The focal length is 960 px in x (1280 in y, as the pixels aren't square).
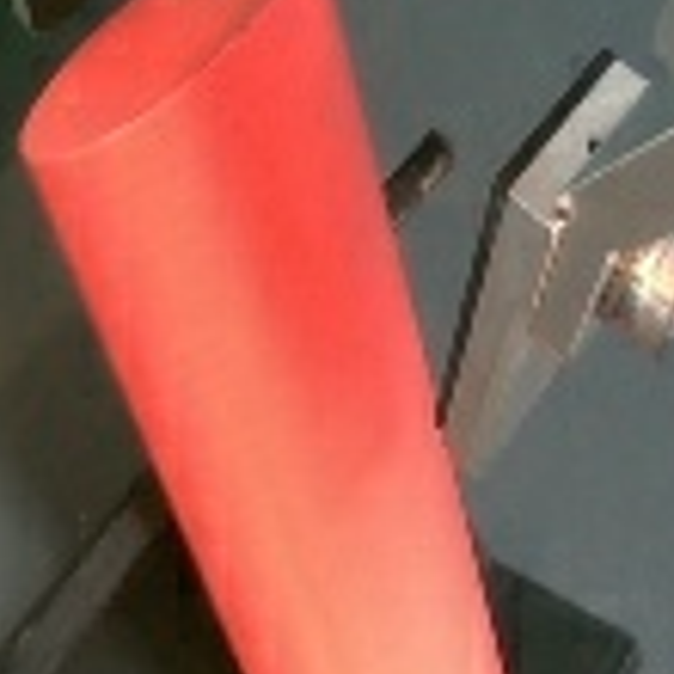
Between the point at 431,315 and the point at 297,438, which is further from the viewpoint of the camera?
the point at 431,315

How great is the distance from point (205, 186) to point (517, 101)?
202mm

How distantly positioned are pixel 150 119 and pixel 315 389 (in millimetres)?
42

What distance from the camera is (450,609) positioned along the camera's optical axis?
183 mm

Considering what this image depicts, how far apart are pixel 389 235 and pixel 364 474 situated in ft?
0.098

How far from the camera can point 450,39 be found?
12.02 inches

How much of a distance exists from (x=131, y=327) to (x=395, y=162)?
0.161 meters

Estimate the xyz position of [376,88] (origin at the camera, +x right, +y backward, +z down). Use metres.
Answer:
(0.011, -0.289, -0.055)

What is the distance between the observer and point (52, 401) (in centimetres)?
22.5

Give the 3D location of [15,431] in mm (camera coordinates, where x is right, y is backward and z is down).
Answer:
(-76, -220, 17)

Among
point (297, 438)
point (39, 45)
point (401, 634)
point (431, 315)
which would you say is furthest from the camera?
point (431, 315)

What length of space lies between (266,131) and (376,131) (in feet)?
0.520

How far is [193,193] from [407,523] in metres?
0.064

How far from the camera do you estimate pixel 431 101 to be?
0.297m

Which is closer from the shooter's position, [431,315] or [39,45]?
[39,45]

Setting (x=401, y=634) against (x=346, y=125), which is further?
(x=401, y=634)

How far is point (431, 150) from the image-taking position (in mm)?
197

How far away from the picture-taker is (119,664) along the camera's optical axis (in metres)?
0.212

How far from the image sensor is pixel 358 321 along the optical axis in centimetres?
14.9

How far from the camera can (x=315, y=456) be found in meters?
0.150

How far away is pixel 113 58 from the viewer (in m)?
0.135

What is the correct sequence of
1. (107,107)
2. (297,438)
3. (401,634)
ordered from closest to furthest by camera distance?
(107,107)
(297,438)
(401,634)

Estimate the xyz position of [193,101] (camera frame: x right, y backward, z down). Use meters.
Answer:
(-0.019, -0.122, -0.023)
